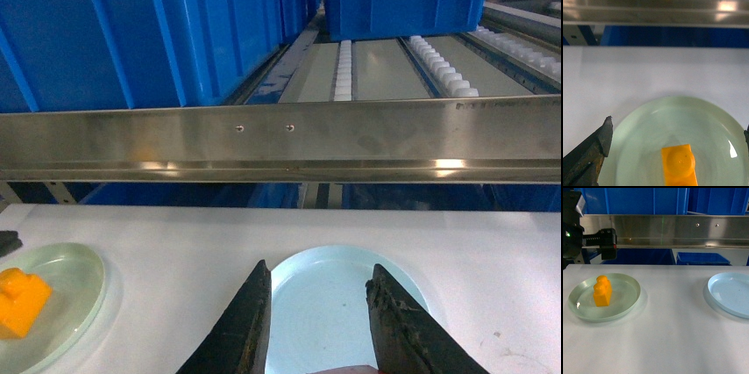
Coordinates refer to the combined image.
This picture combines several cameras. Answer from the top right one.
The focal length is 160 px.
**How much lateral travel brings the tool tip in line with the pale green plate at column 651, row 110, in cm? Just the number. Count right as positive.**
-2.3

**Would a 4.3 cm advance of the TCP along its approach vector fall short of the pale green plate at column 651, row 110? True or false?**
true

